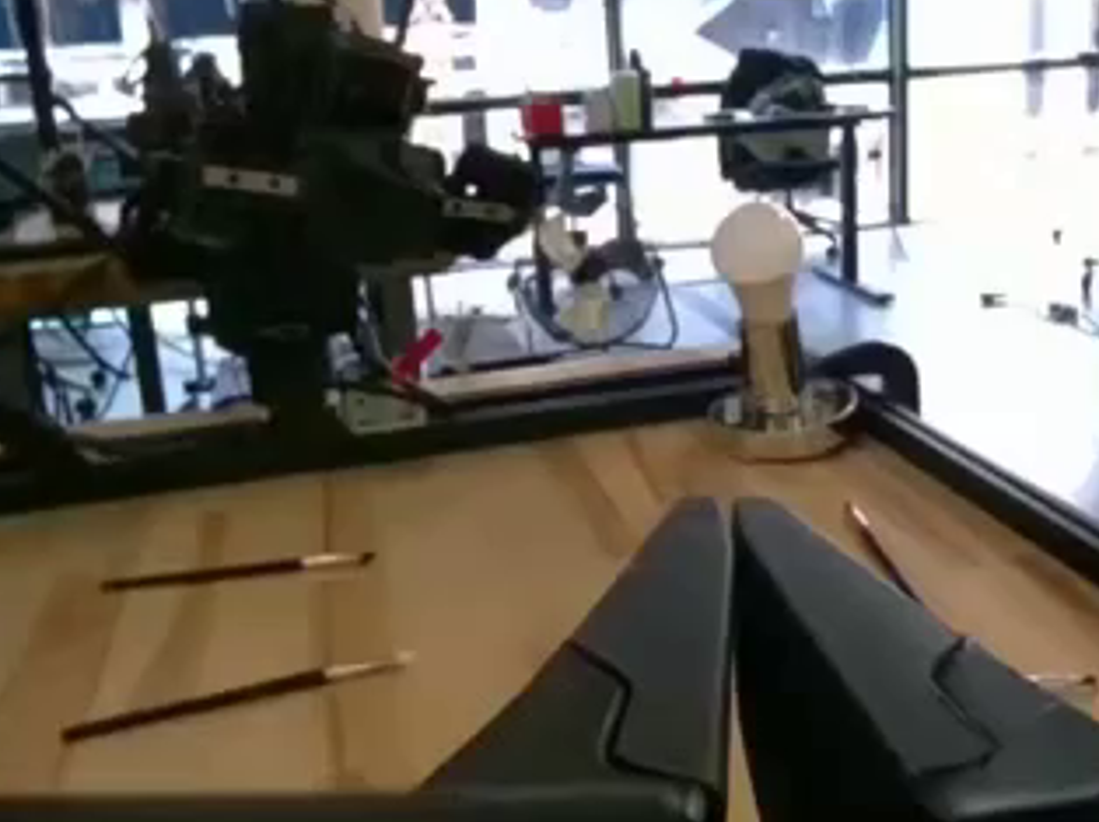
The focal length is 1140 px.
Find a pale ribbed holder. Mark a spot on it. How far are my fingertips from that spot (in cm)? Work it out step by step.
Where the fingertips would meet: pixel (747, 554), depth ≈ 10.9 cm
Pale ribbed holder: pixel (778, 417), depth ≈ 72.8 cm
Forward = object depth − fingertip depth = 72.8 − 10.9 = 61.9 cm
Right of the fingertips ≈ 8.0 cm
Down from the fingertips ≈ 1.8 cm
Distance = √(forward² + right² + down²) = √(61.9² + 8.0² + 1.8²) = 62.4 cm
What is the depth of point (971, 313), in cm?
434.9
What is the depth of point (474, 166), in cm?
62.6
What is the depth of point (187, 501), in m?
0.70
